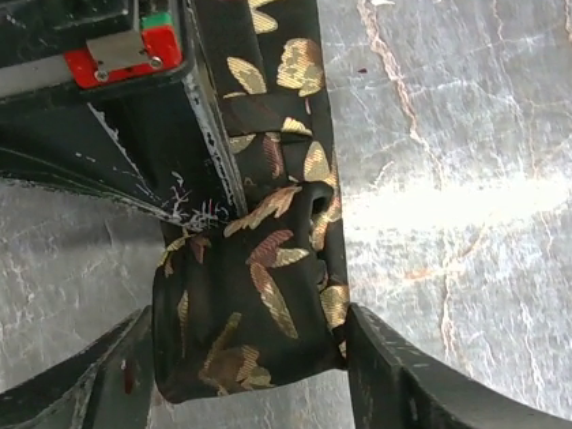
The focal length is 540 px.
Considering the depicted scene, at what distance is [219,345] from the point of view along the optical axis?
0.468ft

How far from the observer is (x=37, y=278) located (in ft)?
0.610

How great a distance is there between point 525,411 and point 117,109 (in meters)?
0.103

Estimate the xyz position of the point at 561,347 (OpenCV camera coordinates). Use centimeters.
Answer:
(9.8, 4.8, 19.1)

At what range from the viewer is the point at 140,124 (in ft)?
0.437

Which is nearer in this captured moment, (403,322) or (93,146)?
(93,146)

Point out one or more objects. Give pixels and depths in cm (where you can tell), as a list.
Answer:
- desk (523, 130): 20.4 cm
- tie (264, 293)

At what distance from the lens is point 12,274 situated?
186mm

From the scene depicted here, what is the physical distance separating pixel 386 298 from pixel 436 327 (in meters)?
0.020

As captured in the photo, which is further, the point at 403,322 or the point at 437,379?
the point at 403,322

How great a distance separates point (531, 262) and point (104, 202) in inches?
6.14

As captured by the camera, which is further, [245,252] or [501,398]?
[245,252]

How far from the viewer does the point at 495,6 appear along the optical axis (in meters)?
0.212

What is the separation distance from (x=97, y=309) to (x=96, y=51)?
11.8 centimetres

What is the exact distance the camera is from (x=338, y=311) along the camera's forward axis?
0.503 feet

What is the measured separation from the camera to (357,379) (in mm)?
133

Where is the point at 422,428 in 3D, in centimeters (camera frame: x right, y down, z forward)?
(2.1, 3.3, 8.1)

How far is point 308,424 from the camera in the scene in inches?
7.18
